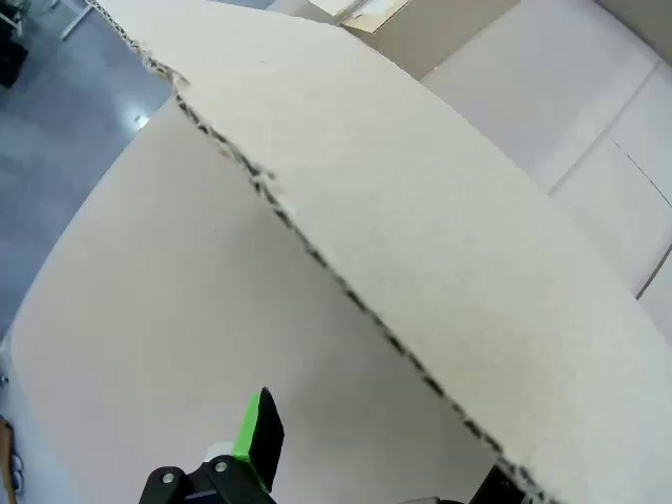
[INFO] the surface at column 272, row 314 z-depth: 0.26 metres
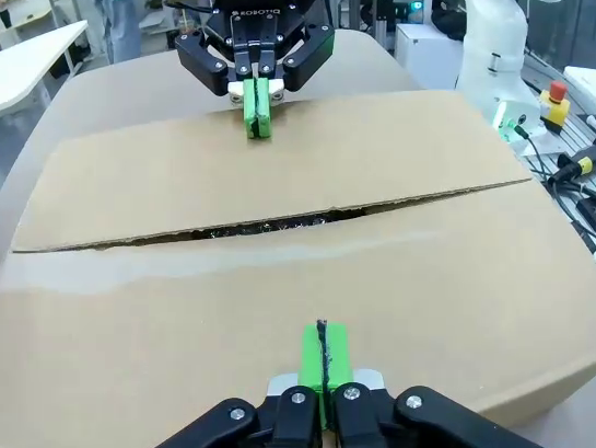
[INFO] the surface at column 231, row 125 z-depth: 0.28 metres
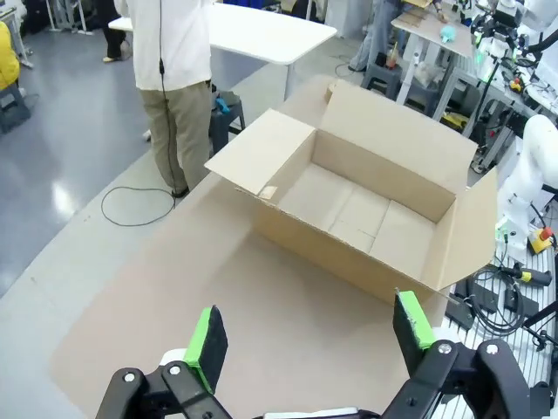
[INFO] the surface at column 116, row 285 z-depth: 0.53 metres
